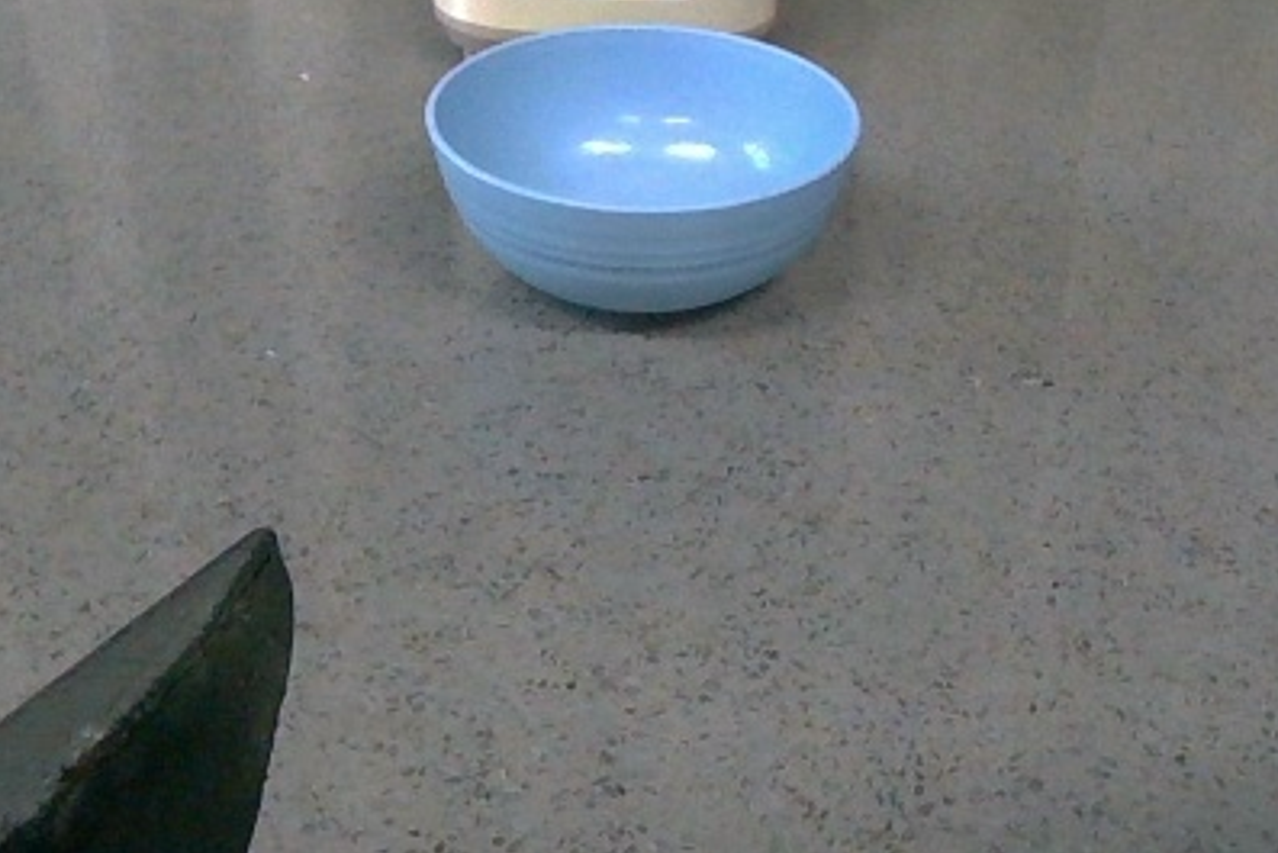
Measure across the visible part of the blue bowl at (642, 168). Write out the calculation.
Physical size ≈ 11.4 cm
Edges: (442, 168), (845, 168)
Size in the image = 845 − 442 = 403 px
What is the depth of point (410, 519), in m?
0.317
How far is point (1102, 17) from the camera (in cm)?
66.5
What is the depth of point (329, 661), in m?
0.276
